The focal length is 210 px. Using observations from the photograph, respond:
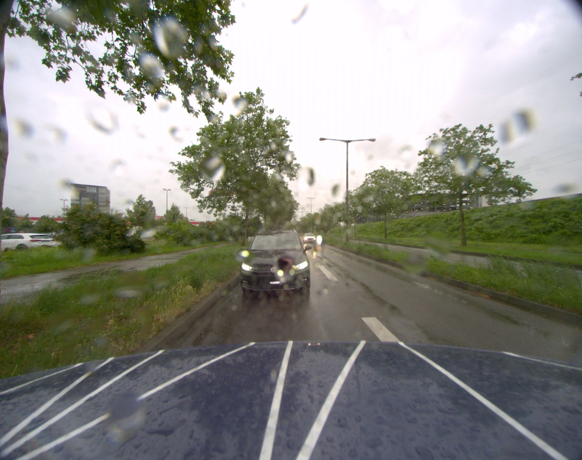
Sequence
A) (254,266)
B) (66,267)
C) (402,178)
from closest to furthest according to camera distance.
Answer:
(254,266) < (66,267) < (402,178)

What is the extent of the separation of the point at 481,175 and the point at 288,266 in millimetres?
18727

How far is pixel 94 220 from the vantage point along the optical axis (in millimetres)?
12840

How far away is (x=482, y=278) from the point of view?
5.94 metres

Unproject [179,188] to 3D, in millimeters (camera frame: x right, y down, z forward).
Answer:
(-7086, -2592, 13697)

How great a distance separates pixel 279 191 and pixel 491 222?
100 feet

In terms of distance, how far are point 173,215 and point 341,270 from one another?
112ft

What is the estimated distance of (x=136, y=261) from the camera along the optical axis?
12.4 m

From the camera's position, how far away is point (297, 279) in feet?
16.5

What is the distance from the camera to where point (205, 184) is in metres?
16.5

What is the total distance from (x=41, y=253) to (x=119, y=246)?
347cm

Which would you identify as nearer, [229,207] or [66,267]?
[66,267]

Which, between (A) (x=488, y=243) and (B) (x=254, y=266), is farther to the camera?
(A) (x=488, y=243)

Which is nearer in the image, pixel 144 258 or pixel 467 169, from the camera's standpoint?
pixel 144 258

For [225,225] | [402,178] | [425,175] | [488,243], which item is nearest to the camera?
[425,175]

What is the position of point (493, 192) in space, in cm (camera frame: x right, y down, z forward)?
(1719, -317, 1825)

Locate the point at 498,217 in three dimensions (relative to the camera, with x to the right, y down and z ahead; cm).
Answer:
(2884, -175, 2986)

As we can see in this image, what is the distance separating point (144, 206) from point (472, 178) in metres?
34.1

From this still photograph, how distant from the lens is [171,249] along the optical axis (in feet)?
62.0

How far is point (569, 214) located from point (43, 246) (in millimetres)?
47956

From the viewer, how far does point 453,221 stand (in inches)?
1530

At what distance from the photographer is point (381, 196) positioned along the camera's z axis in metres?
35.5

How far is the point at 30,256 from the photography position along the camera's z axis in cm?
1018
